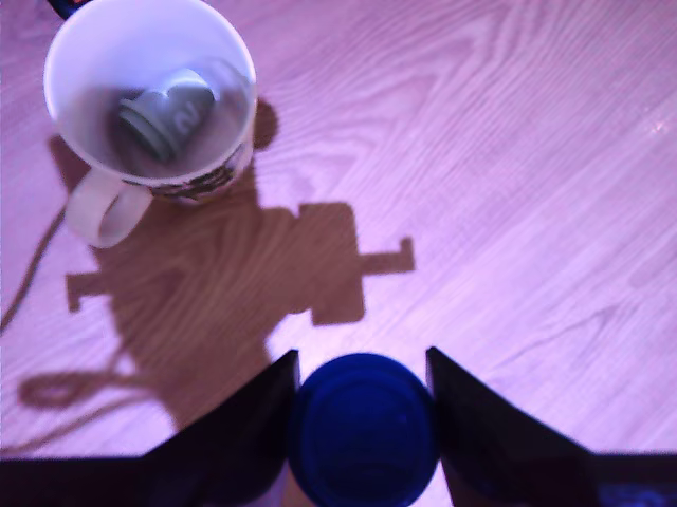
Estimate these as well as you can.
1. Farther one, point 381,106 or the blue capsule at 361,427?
point 381,106
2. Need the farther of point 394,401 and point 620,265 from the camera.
point 620,265
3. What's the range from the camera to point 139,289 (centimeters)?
26.1 cm
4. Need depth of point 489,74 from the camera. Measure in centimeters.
30.0 cm
